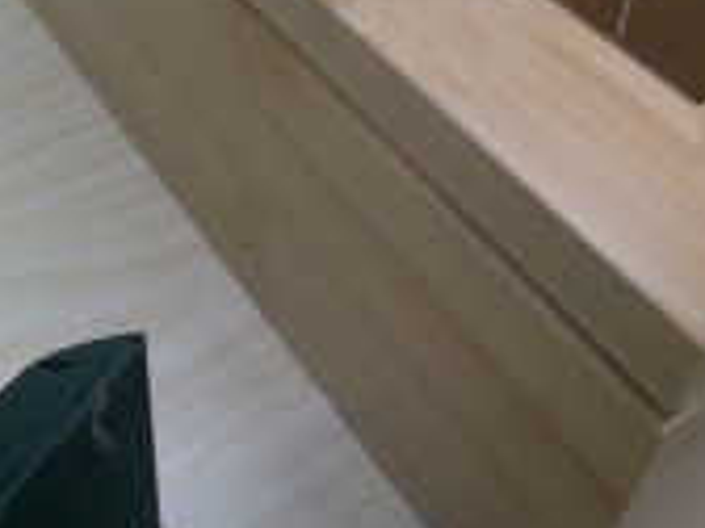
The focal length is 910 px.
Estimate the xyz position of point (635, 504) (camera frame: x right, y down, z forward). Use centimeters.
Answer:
(3.3, 2.8, 10.3)

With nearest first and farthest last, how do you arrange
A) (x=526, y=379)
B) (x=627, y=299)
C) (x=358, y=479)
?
(x=627, y=299), (x=526, y=379), (x=358, y=479)

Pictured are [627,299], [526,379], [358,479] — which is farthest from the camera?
[358,479]

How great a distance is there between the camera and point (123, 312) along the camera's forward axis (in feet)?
0.63

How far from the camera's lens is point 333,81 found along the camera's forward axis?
119 mm

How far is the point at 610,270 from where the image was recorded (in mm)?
85

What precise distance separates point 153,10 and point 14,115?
8.0cm

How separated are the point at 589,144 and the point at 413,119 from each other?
0.83 inches

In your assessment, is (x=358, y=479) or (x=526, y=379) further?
(x=358, y=479)

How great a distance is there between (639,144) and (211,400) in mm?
110

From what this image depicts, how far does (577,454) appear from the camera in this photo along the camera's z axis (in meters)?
0.10

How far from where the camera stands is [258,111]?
0.15 m

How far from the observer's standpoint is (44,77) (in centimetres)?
24.5

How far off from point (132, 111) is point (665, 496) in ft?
0.50

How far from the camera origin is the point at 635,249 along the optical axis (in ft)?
0.28

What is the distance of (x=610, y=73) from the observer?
0.332ft

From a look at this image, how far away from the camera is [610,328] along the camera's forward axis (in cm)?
8.9

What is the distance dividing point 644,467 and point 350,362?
0.07 metres

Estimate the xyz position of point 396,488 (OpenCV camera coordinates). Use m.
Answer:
(0.008, 0.041, 0.164)

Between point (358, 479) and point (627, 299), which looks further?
point (358, 479)

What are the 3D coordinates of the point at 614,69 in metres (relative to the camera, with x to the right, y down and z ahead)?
(0.029, -0.022, 0.101)

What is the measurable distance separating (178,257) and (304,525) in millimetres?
70
